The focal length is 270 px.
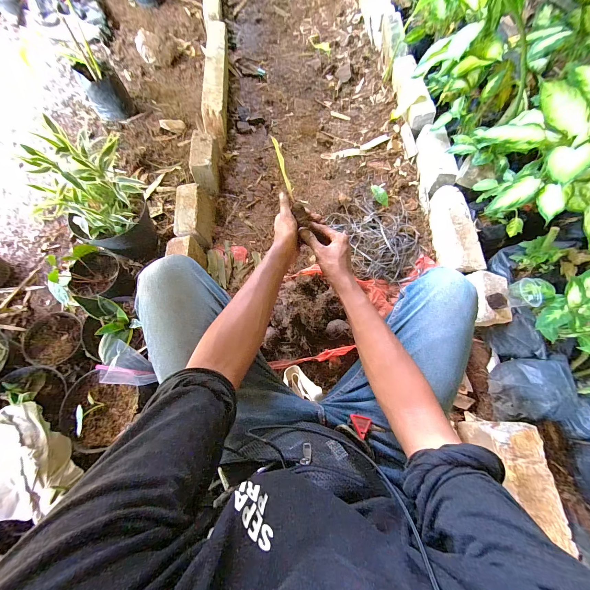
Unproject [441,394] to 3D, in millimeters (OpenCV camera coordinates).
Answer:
(238, 162, 439)

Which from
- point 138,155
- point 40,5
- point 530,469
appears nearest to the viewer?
point 530,469

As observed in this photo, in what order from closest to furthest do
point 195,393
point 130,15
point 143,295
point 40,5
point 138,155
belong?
point 195,393 < point 143,295 < point 138,155 < point 40,5 < point 130,15

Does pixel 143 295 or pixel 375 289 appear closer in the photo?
pixel 143 295

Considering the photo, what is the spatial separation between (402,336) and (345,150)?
94.3 centimetres

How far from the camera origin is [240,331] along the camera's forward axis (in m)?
0.41

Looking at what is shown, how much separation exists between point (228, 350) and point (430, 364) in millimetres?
328

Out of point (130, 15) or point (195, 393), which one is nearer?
point (195, 393)

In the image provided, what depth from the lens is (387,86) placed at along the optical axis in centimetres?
122.8

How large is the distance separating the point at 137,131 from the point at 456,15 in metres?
1.30

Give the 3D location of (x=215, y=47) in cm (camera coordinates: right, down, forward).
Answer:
(-33.0, -103.1, 112.9)

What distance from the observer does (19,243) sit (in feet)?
3.11

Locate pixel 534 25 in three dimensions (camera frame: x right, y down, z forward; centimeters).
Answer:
(79.1, -89.0, 89.6)

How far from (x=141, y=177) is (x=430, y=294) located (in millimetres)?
1092

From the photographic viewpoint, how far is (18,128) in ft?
3.94

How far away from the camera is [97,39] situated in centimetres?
130.9

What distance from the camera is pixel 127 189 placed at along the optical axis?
0.81 metres

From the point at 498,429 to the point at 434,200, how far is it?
2.343 ft

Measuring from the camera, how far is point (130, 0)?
4.993 feet

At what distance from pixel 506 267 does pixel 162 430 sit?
3.142 ft

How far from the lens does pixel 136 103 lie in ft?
3.94

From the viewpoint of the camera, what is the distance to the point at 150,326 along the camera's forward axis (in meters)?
0.43

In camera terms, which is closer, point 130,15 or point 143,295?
point 143,295
